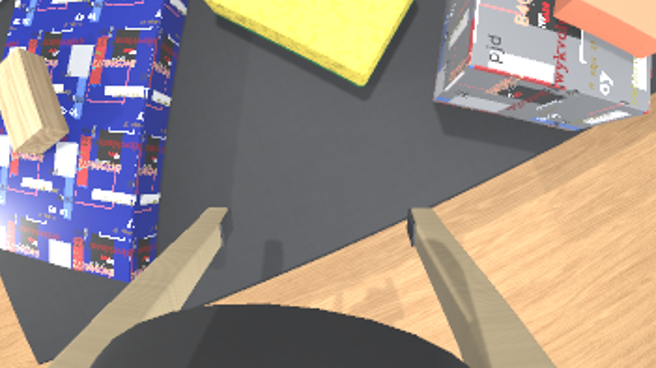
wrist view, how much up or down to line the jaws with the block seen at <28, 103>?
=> That's 42mm up, gripper frame.
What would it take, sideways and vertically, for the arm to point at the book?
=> Move the gripper 137mm left and 28mm up.
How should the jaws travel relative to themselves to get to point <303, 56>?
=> Go 16mm left, 55mm up and 119mm forward.
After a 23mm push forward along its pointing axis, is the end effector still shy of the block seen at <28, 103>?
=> Yes
